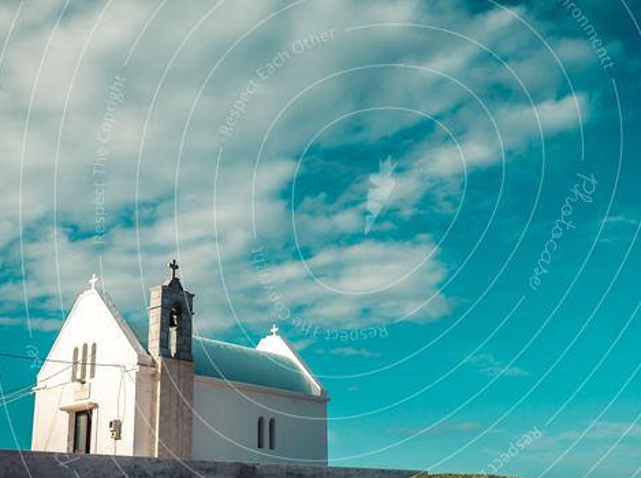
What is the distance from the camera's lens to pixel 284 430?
142 feet

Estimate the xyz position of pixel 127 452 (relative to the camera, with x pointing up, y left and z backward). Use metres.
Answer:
(-8.27, 7.41, -35.45)

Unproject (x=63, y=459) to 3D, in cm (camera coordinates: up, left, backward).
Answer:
(-610, 707, -2547)

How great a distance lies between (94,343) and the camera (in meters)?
38.8

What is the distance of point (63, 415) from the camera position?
3911cm

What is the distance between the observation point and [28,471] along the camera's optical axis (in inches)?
959

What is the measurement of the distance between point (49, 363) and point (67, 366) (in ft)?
4.57

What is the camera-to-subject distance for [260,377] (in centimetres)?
4335

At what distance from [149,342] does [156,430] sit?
3.65 metres

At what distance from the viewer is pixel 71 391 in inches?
1532

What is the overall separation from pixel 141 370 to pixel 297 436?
10.5 m

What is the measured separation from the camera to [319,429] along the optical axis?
45248 millimetres

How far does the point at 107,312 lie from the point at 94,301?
125cm

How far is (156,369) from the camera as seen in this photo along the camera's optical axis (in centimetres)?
3688

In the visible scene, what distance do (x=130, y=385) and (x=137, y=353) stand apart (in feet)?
4.31

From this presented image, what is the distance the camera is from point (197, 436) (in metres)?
38.2

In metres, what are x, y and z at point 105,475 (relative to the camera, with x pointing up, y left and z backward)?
(-6.85, 6.17, -26.54)
